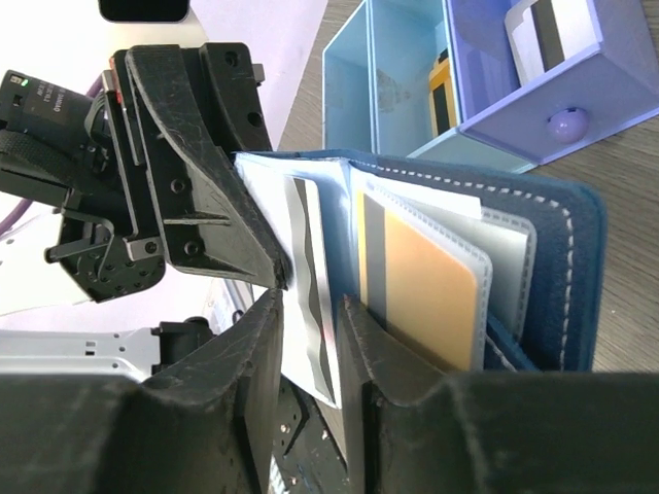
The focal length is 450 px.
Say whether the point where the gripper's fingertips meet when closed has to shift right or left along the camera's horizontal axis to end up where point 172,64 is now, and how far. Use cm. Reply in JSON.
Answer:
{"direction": "left", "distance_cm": 6.1}

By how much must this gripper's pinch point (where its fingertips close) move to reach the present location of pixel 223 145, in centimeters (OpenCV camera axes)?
(-4.2, -6.4, 5.4)

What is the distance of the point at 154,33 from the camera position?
20.6 centimetres

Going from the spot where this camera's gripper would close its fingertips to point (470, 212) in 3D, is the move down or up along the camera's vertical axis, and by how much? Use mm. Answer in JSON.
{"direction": "up", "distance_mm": 25}

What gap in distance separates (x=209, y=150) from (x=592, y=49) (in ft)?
0.542

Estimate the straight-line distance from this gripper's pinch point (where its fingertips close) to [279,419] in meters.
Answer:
0.383

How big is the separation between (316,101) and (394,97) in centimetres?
25.9

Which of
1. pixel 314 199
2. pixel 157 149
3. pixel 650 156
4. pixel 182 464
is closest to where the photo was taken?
pixel 182 464

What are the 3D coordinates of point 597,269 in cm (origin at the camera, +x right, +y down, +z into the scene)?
(4.6, 0.4, 7.6)

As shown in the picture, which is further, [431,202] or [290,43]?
[290,43]

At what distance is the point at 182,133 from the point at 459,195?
12.9cm

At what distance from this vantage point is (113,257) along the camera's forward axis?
0.985 ft

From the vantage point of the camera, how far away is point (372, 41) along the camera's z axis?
13.28 inches

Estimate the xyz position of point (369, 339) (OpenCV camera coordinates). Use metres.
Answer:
(0.009, 0.020, 0.098)

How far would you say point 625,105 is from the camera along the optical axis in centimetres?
22.6

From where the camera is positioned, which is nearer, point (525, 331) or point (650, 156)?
point (525, 331)

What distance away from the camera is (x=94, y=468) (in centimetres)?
3.0

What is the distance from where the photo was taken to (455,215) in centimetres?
9.8

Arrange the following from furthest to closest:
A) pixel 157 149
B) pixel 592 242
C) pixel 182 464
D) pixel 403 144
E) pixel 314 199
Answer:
1. pixel 403 144
2. pixel 157 149
3. pixel 314 199
4. pixel 592 242
5. pixel 182 464

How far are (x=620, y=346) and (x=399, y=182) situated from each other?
19.2 cm

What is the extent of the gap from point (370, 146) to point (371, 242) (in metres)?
0.297

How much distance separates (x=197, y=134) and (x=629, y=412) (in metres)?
0.180

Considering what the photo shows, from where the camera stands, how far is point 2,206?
2.017 feet

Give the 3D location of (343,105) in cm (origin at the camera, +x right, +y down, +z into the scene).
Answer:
(1.2, -12.7, 40.1)

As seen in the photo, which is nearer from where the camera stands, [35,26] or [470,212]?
[470,212]

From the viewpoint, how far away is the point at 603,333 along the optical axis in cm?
23.9

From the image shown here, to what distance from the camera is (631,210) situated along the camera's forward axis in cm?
23.6
